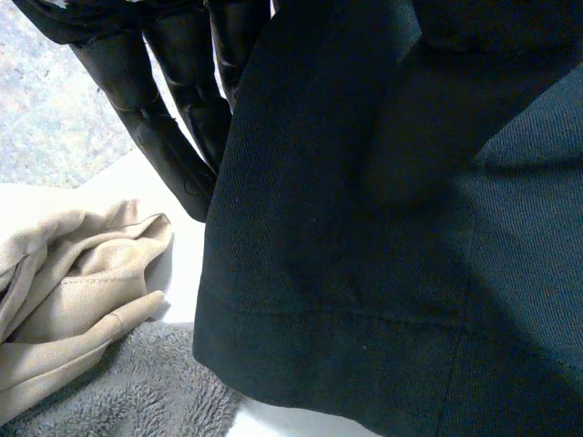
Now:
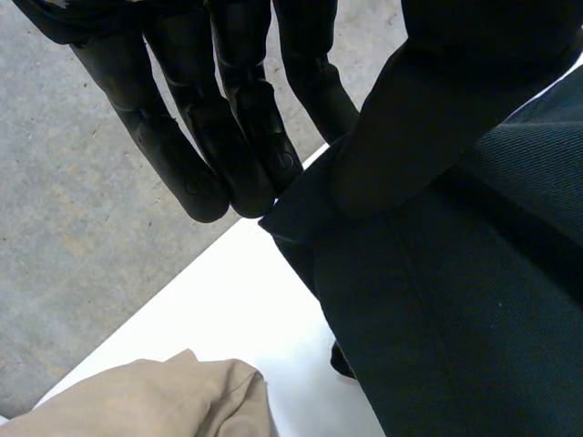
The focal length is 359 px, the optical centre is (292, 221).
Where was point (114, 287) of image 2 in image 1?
[55, 154]
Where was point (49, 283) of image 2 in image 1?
out of view
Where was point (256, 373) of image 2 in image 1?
[162, 216]
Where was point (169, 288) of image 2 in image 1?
[117, 164]
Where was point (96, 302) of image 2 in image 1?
[34, 168]
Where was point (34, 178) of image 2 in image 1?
out of view
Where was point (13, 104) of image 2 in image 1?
out of view
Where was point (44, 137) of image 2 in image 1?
out of view
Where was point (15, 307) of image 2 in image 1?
out of view
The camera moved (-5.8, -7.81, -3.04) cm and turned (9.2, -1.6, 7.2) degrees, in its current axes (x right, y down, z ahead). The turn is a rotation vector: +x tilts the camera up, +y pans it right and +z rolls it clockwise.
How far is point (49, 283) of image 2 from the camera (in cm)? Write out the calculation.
Match in image 1: out of view, so can't triangulate
Estimated depth ≈ 55.2 cm
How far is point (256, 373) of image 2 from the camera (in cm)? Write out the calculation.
Match in image 1: (162, 216)
Lens distortion: small
With the camera's turn undone = (162, 216) rotated by (-9.2, 1.6, -7.2) degrees = (175, 290)
Shift in y = 290 - 373 = -83 px
Pixels from centre = 290 - 221 = 69 px
Depth = (focal length × move down - pixels from centre × move ahead) / shift = (359 × (-7.81) - 69 × (-3.04)) / (-83) = (-2803.79 - (-209.76)) / (-83) = -2594.03 / (-83) = 31.3 cm
